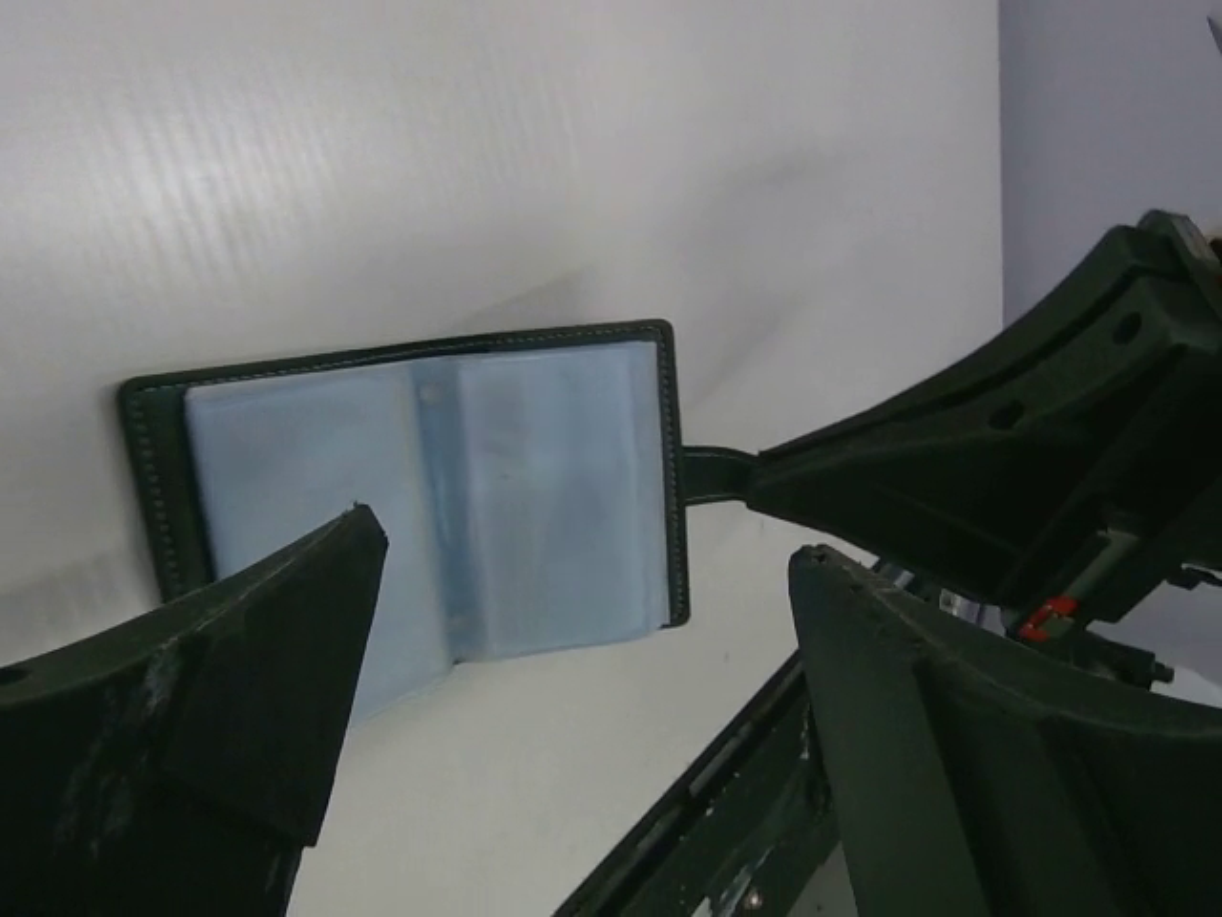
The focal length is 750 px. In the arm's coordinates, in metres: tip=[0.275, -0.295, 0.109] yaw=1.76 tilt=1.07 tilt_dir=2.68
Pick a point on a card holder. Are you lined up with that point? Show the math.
Card holder: at (510, 459)
Going straight down, the gripper lands at: (370, 516)
Gap right in the picture ~ 0.040 m
Gap up in the picture ~ 0.014 m
Picture right, in the arm's axes = (cos(yaw), sin(yaw)) = (cos(1.76), sin(1.76)) = (-0.188, 0.982)
Picture up, in the arm's axes = (-sin(yaw), cos(yaw)) = (-0.982, -0.188)
Move = gap right * picture right + gap up * picture up = 0.040 * (-0.188, 0.982) + 0.014 * (-0.982, -0.188) = (-0.021, 0.037) m
Goal = tip + move = (0.275, -0.295) + (-0.021, 0.037) = (0.254, -0.258) m
Length of the move = sqrt((-0.021)**2 + 0.037**2) = 0.043 m
Lined up (within 0.02 m)? 0.043 >= 0.02, so no
